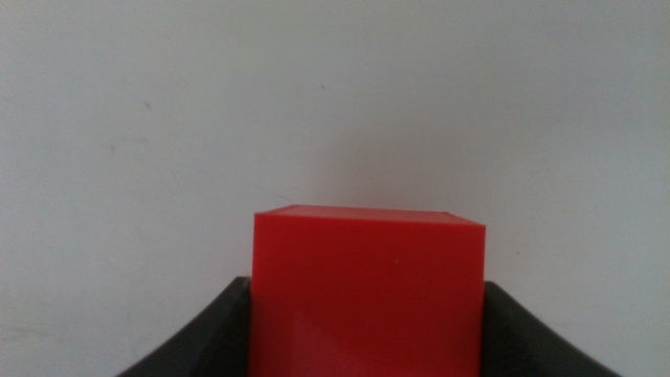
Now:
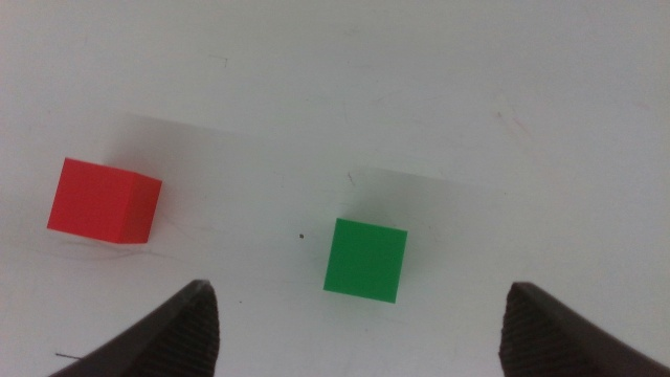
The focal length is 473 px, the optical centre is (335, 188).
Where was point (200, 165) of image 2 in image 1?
[477, 179]
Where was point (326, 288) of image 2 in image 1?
out of view
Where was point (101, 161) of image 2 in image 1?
[261, 199]
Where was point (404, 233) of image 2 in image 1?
out of view
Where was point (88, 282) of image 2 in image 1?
out of view
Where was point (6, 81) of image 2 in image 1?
[25, 52]
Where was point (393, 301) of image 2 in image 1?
out of view
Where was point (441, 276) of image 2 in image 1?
out of view
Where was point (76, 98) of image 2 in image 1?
[182, 69]
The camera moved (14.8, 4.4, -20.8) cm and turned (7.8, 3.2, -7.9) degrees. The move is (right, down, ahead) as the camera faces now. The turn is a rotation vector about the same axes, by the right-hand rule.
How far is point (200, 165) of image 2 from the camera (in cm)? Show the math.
Match in image 1: (477, 179)
Lens distortion: small
Without the rotation = (477, 179) rotated by (-7.8, -3.2, 7.9) degrees = (445, 261)
Disparity in x = 445 - 200 = 245 px
Pixels from centre = 445 - 335 = 110 px
Depth = (focal length * move right - pixels from centre * move ahead) / disparity = (473 * 14.8 - 110 * (-20.8)) / 245 = (7000.4 - (-2288)) / 245 = 9288.4 / 245 = 37.9 cm
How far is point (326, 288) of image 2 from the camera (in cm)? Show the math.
Match in image 1: out of view, so can't triangulate
Depth ≈ 32.0 cm
